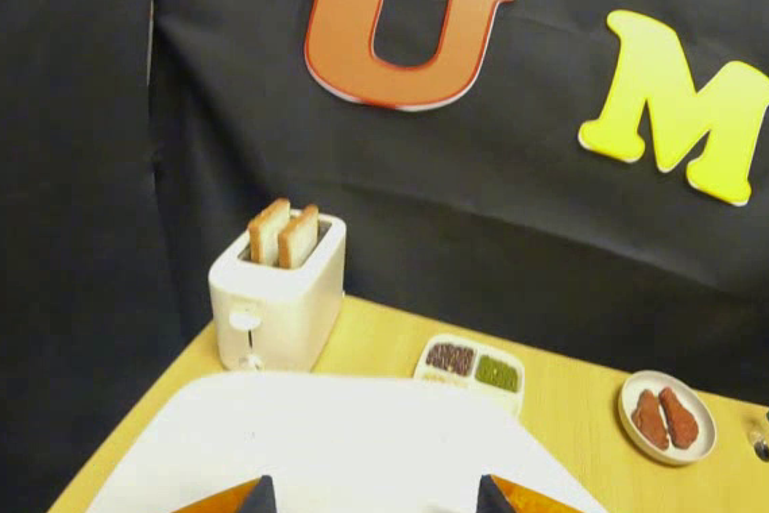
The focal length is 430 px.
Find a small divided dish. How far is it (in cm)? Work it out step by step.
Position in the image: (464, 365)
Endpoints: (422, 350), (523, 388)
Apparent size = sqrt((523 - 422)**2 + (388 - 350)**2) = 108 px
True size ~ 16.0 cm
Distance from the camera = focal length * true size / apparent size = 430 * 16.0 / 108 = 63.7 cm
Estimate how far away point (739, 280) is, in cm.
62.3
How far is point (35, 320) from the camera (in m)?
0.56
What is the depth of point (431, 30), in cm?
50.7
